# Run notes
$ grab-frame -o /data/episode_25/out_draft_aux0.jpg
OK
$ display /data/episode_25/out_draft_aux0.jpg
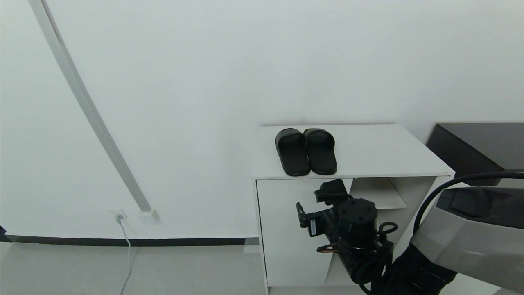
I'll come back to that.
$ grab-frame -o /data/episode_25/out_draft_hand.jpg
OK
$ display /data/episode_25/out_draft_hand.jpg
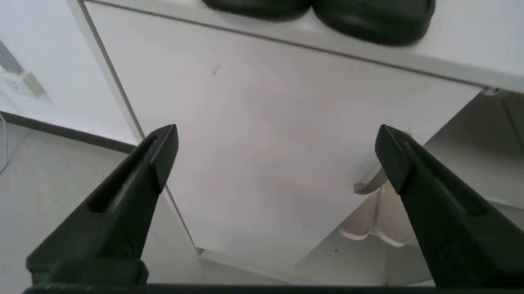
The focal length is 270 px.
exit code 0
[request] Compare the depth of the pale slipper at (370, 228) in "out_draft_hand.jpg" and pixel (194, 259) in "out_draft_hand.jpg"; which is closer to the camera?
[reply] The pale slipper at (370, 228) in "out_draft_hand.jpg"
